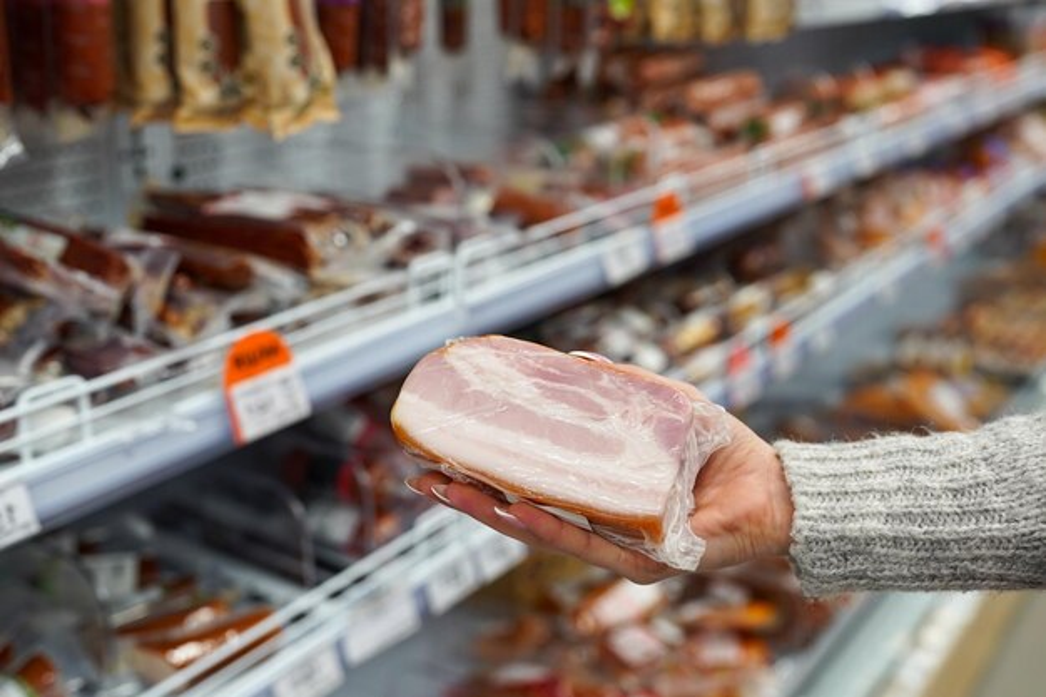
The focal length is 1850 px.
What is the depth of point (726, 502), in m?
1.37
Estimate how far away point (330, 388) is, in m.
1.48
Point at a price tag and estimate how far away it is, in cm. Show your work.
Pixel: (263, 386)
Edge pixels: (259, 331), (266, 435)
Apparent span = √((266 - 259)² + (435 - 331)²) = 104 px
Physical span ≈ 8.0 cm
Depth = focal length · physical span / apparent span = 1850 · 8.0 / 104 = 142.3 cm
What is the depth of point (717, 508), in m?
1.37
